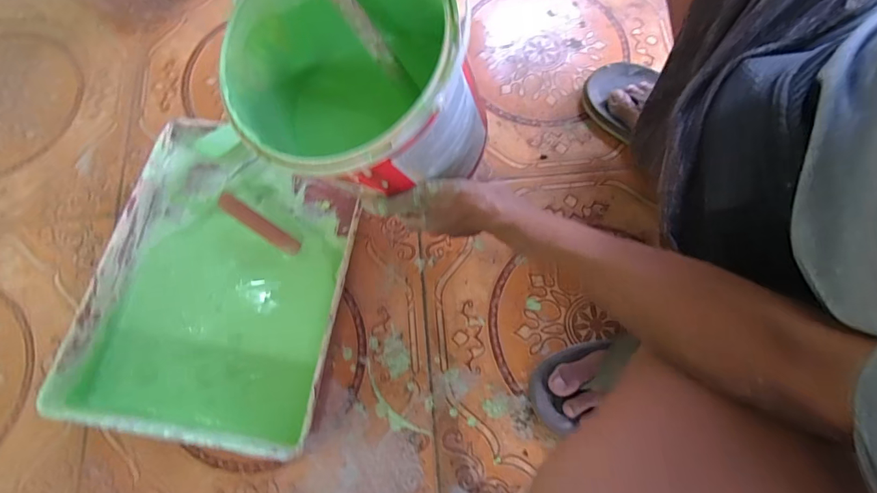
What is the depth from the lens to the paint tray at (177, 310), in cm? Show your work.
Edges: (224, 122), (149, 437)
Real span across the line of sight ≈ 38.0 cm
Span in pixels = √((224 − 149)² + (437 − 122)²) = 324 px
Focal length ≈ 430 px
Depth = focal length × real span / span in pixels = 430 × 38.0 / 324 = 50.4 cm
